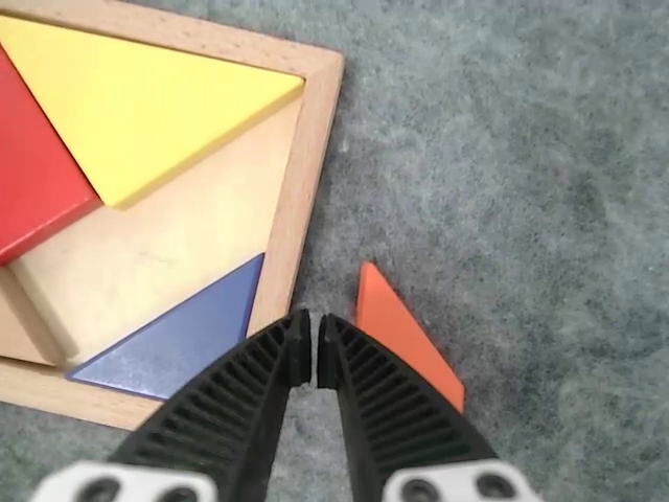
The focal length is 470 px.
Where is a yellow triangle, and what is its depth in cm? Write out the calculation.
Location: (138, 110)
Edge pixels: (119, 206), (152, 46)
Size in the image = √((152 − 119)² + (206 − 46)²) = 163 px
Actual size ≈ 4.9 cm
Depth = focal length × actual size ÷ size in the image = 470 × 4.9 ÷ 163 = 14.1 cm
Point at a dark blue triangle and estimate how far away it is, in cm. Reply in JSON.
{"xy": [154, 361], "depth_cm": 14.0}
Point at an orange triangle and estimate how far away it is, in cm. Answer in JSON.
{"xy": [384, 318], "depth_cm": 14.0}
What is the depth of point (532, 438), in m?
0.149
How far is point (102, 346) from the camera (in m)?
0.149
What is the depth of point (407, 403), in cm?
9.4
